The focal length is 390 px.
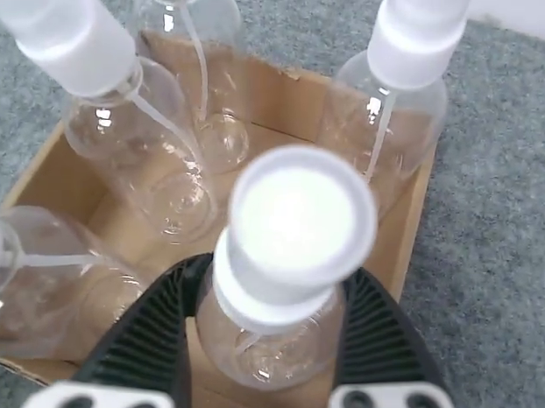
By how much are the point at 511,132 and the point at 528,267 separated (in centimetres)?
10.4

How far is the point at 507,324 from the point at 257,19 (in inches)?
12.29

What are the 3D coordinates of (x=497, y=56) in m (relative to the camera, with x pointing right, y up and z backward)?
(0.183, 0.120, -0.319)

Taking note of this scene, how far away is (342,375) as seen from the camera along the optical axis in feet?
0.288

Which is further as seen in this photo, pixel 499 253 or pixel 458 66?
pixel 458 66

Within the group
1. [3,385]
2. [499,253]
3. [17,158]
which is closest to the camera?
[3,385]

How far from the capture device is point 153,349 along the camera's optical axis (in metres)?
0.096

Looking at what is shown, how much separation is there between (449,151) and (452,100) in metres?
0.045

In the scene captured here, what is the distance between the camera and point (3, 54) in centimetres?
34.5

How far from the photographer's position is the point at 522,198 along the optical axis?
0.883 ft

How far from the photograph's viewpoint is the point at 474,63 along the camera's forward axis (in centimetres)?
31.4

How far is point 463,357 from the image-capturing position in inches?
9.05

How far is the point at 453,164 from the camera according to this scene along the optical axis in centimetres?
27.8

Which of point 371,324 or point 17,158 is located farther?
point 17,158

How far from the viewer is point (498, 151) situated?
0.284 meters

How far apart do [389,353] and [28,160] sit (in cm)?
30.4

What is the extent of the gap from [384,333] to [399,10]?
112mm

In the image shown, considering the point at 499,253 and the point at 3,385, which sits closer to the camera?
the point at 3,385

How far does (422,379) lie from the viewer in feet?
0.277

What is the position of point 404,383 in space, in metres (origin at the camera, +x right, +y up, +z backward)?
(0.028, -0.038, -0.084)

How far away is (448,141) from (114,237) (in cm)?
24.4

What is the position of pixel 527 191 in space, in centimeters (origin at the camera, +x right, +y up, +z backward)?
(17.8, 0.9, -27.2)

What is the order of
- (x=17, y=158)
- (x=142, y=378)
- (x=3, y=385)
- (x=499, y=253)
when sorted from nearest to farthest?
(x=142, y=378) → (x=3, y=385) → (x=499, y=253) → (x=17, y=158)
